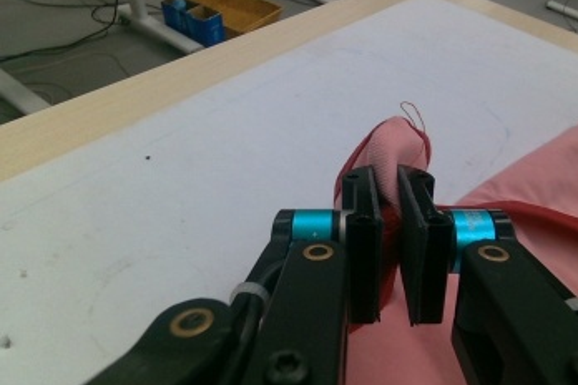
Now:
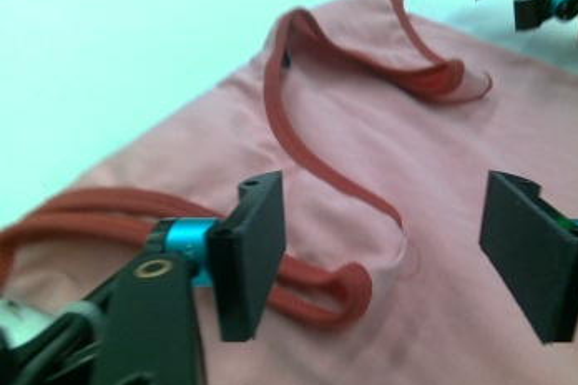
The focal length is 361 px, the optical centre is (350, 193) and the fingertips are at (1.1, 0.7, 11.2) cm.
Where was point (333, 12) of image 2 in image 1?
[549, 166]
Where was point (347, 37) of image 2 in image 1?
[566, 196]
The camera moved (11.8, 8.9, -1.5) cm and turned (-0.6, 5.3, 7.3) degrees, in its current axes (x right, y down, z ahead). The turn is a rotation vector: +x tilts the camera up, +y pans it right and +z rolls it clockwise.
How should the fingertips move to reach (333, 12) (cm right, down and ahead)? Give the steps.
Match in image 1: (549, 166)
Lens distortion: small
With the camera's turn undone = (549, 166) rotated by (0.6, -5.3, -7.3) degrees = (503, 142)
Shift in x = 503 − 333 = 170 px
Pixels from centre = 503 − 350 = 153 px
Depth = (focal length × move right − pixels from centre × move ahead) ÷ shift = (361 × 11.8 − 153 × (-1.5)) ÷ 170 = (4259.8 − (-229.5)) ÷ 170 = 4489.3 ÷ 170 = 26.4 cm
Right of the camera ≈ -1.3 cm
Down from the camera ≈ -13.4 cm
From the fingertips = (right, down, depth) − fingertips = (-1.3, -13.4, 26.4) − (1.1, 0.7, 11.2) = (-2.4, -14.1, 15.2) cm
Between the fingers? no
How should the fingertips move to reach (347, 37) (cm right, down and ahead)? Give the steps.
Match in image 1: (566, 196)
Lens distortion: small
With the camera's turn undone = (566, 196) rotated by (0.6, -5.3, -7.3) degrees = (522, 168)
Shift in x = 522 − 347 = 175 px
Pixels from centre = 522 − 350 = 172 px
Depth = (focal length × move right − pixels from centre × move ahead) ÷ shift = (361 × 11.8 − 172 × (-1.5)) ÷ 175 = (4259.8 − (-258)) ÷ 175 = 4517.8 ÷ 175 = 25.8 cm
Right of the camera = (x − centre x) × depth ÷ focal length = (347 − 350) × 25.8 ÷ 361 = -0.2 cm
Down from the camera = (y − centre y) × depth ÷ focal length = (37 − 193) × 25.8 ÷ 361 = -11.1 cm
From the fingertips = (right, down, depth) − fingertips = (-0.2, -11.1, 25.8) − (1.1, 0.7, 11.2) = (-1.3, -11.8, 14.6) cm
Between the fingers? no
